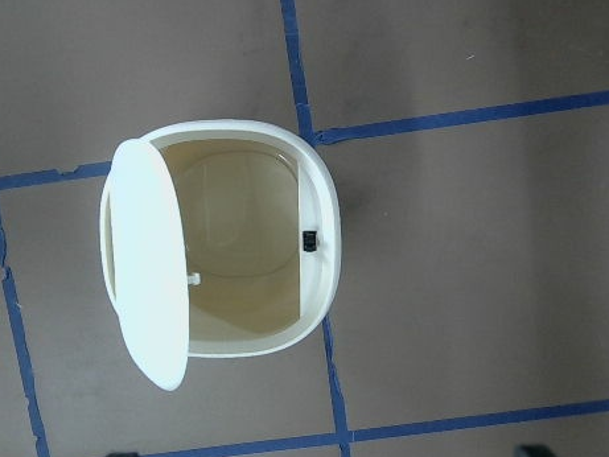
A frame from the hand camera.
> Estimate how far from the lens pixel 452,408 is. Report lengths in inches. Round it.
around 19 inches
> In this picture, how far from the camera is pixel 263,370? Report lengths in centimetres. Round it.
around 48 centimetres
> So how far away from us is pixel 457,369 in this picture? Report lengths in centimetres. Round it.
around 49 centimetres
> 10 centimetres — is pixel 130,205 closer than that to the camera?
nope
